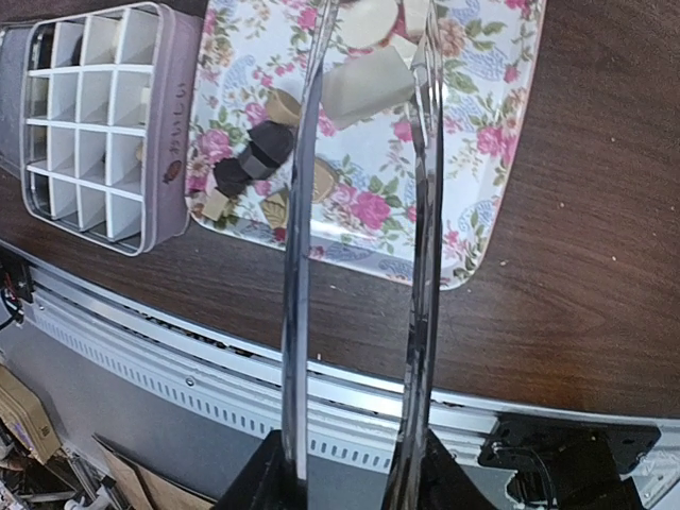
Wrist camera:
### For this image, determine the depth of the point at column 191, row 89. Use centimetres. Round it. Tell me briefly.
I'd say 23 cm.

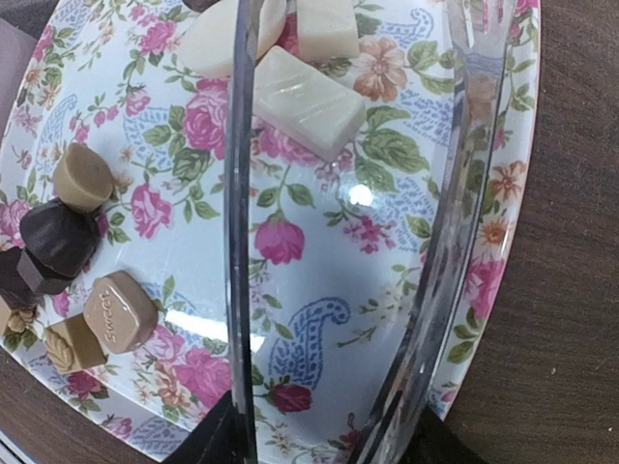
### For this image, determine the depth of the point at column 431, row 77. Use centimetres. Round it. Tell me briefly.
I'd say 10 cm.

